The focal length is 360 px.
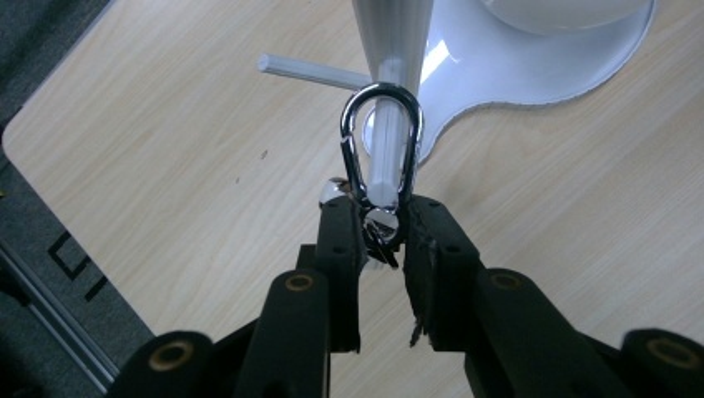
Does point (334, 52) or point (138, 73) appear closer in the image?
point (334, 52)

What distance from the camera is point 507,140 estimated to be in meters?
0.288

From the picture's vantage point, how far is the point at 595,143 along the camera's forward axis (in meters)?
0.280

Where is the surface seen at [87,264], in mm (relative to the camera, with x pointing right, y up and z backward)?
(-733, -180, -988)

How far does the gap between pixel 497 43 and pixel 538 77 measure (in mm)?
41

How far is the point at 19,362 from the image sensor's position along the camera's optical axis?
102.1 centimetres

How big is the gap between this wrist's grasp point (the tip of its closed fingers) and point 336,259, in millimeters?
40

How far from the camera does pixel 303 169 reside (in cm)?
30.9

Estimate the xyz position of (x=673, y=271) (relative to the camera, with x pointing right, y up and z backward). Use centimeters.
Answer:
(24.4, -5.5, -27.2)

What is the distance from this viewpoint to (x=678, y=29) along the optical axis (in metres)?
0.273

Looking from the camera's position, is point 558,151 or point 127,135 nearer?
point 558,151

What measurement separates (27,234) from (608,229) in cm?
133.7

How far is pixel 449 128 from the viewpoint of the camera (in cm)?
29.4

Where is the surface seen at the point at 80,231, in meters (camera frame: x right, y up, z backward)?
(-0.255, -0.030, -0.336)

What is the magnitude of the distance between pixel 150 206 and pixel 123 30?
16.7 centimetres

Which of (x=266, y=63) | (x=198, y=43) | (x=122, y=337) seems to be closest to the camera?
(x=266, y=63)

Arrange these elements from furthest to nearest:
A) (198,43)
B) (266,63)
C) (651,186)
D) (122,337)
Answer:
(122,337), (198,43), (651,186), (266,63)

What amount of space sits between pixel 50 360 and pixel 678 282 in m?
1.375

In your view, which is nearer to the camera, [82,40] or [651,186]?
[651,186]

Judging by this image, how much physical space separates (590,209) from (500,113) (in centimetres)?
10.3

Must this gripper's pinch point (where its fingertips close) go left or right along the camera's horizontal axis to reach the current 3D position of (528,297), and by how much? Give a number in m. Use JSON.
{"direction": "right", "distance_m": 0.023}

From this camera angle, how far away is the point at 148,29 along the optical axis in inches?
13.01

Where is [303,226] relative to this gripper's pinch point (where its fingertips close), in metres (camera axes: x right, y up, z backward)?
(-0.052, -0.016, -0.195)

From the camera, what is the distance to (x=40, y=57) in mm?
1101

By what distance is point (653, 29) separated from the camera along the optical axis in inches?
10.82

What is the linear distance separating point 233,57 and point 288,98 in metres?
0.064

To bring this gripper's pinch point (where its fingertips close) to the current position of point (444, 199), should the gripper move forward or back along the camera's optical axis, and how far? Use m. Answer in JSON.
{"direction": "forward", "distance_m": 0.181}
